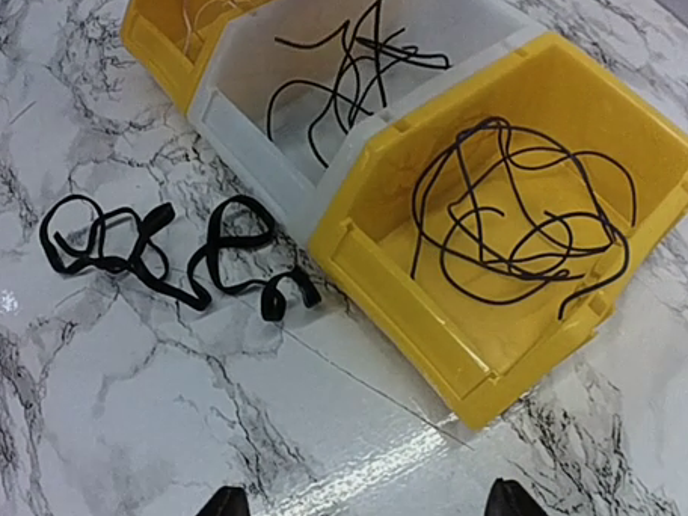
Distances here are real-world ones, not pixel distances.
Prompt: What is the direct line distance between pixel (272, 319) and pixel (313, 353)?
Response: Estimated: 28 mm.

Prompt: Can you estimate how far pixel (287, 26) is from pixel (684, 189)?
Response: Roughly 235 mm.

Prompt: Which lies at the greater depth: pixel (287, 26) or pixel (266, 436)?
Response: Pixel (287, 26).

Prompt: Can you tell me whether pixel (272, 319) or pixel (684, 189) is closer to the camera?
Response: Pixel (684, 189) sits closer.

Prompt: what is distance of pixel (125, 231) to the camera
Response: 297 mm or so.

Prompt: farther from camera: pixel (110, 136) or pixel (313, 353)?
Response: Pixel (110, 136).

Prompt: Length of the straight line joining pixel (266, 436) and pixel (110, 136)?
Response: They're about 232 mm apart.

